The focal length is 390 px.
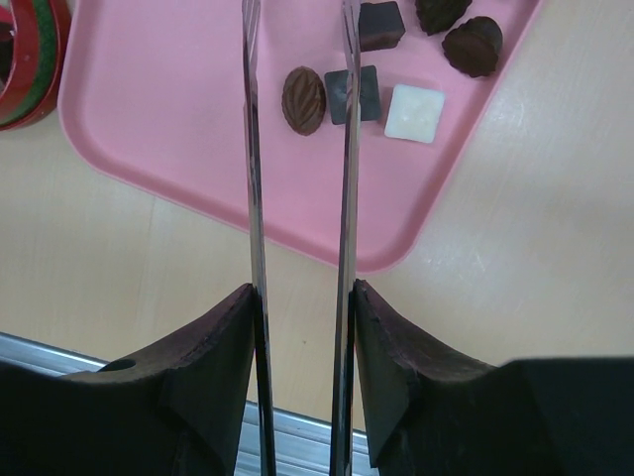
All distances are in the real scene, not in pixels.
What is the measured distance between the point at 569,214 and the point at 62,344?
353 mm

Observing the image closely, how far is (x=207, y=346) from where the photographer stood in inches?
3.38

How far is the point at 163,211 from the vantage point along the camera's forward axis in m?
0.25

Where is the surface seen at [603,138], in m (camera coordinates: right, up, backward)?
(0.162, 0.058, -0.220)

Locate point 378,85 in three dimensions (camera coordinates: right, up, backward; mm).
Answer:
(33, 85, -215)

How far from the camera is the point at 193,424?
6.4 cm

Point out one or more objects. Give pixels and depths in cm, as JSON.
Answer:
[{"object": "pink tray", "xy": [178, 89], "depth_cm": 22.1}, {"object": "cream-white square", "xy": [414, 112], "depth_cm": 20.3}, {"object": "dark square", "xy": [370, 95], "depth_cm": 20.0}]

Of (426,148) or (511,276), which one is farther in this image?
(511,276)

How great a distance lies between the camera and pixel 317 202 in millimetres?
238

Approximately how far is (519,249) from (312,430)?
199 mm

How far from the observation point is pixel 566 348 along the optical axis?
10.45 inches

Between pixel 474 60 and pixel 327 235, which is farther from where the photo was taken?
pixel 327 235

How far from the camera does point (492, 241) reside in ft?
0.80

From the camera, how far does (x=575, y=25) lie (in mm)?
203

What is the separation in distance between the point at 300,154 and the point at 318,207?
34 millimetres

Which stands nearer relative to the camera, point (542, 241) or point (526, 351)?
point (542, 241)

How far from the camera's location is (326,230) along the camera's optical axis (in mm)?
244

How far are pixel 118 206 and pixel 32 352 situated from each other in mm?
140
